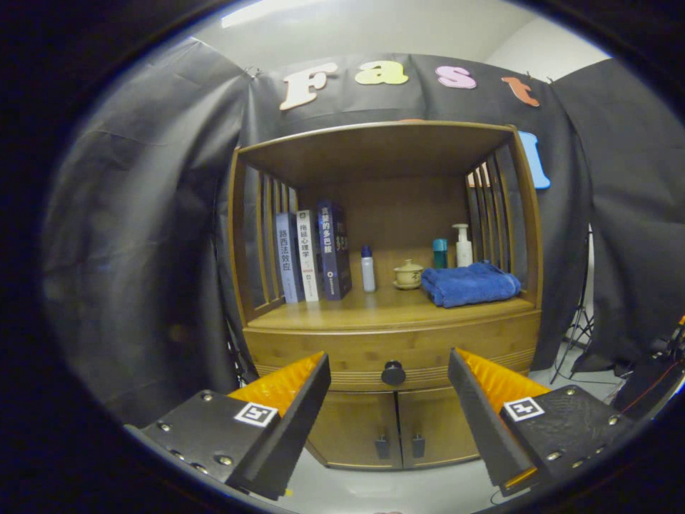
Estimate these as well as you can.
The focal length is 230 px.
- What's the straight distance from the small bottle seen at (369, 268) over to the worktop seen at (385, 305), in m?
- roughly 0.166 m
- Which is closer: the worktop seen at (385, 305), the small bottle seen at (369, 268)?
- the worktop
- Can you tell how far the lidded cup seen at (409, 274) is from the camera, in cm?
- roughly 56.1 cm
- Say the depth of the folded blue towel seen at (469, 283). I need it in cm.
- roughly 37.1 cm
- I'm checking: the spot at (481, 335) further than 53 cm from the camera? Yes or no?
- no
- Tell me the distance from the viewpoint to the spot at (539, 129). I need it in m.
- roughly 0.573 m
